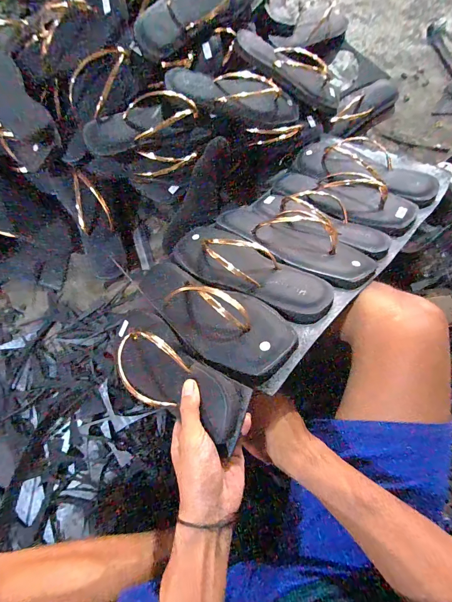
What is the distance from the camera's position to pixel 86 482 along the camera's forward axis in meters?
0.514

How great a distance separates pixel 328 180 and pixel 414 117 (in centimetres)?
31.7

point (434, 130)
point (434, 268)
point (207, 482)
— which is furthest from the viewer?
point (434, 130)

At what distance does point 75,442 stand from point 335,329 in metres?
0.458

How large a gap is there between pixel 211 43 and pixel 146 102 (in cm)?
15.7

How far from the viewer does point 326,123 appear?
25.91 inches

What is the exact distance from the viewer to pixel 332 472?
1.069 feet

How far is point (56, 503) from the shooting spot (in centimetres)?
50.0

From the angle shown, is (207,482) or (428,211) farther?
(428,211)

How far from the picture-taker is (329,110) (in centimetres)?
65.6

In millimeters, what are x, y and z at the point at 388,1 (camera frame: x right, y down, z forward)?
(411, -760, 783)

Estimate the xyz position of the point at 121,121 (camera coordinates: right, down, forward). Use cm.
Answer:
(-18.3, -31.7, 54.4)

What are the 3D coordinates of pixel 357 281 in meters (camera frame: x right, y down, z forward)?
(0.174, -0.026, 0.409)

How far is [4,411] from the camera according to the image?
1.738ft

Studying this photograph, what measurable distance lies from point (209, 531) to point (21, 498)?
15.36 inches

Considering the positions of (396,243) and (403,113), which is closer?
(396,243)

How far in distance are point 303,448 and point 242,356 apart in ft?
0.401

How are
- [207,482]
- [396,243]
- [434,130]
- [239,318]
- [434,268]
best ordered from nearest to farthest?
[207,482] < [239,318] < [396,243] < [434,268] < [434,130]

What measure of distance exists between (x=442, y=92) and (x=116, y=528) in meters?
1.098

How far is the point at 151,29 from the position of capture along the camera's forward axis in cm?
50.6

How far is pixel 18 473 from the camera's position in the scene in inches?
19.82

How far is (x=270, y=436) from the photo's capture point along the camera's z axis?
14.22 inches

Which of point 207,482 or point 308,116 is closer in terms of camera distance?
point 207,482
